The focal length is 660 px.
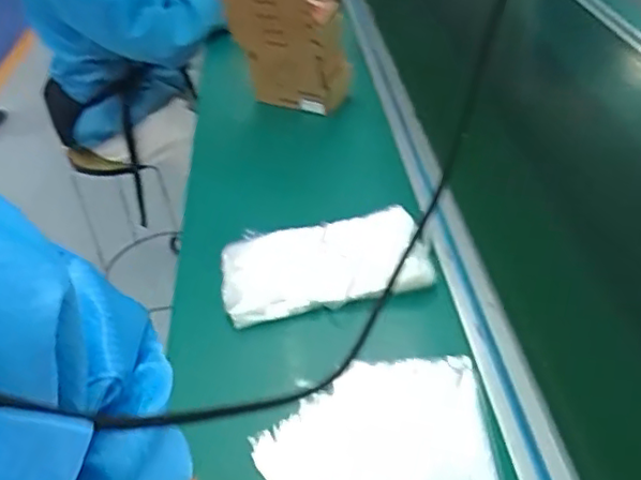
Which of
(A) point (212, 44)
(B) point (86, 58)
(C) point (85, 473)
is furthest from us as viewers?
(B) point (86, 58)

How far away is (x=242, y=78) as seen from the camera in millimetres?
1258

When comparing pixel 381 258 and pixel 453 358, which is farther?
pixel 381 258

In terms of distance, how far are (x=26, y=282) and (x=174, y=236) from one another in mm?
1531

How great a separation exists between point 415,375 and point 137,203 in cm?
122.8

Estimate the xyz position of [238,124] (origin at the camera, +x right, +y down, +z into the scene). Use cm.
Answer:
(-16.2, -22.7, 130.9)

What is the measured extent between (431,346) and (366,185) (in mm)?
532

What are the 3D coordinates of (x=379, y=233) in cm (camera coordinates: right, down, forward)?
(6.6, -0.8, 74.1)

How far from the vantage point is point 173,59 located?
51.14 inches

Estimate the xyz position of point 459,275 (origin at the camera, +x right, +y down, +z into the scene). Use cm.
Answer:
(15.4, 4.0, 73.6)

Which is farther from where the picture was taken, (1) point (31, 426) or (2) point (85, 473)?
(2) point (85, 473)

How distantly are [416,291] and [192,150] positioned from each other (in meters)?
0.885

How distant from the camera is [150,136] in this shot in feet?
5.016

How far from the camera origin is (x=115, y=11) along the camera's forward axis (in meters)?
1.311

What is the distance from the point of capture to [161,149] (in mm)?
1536

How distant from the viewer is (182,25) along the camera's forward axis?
1.274 meters

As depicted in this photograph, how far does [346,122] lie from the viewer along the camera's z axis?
1089 mm

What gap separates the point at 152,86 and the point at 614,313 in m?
1.197

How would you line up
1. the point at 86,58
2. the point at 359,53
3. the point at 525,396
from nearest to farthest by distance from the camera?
the point at 525,396
the point at 359,53
the point at 86,58

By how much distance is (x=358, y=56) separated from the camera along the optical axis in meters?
1.185

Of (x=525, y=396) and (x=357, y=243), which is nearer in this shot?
(x=525, y=396)

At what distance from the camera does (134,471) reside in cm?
34.9

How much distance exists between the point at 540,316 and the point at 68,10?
122.5cm
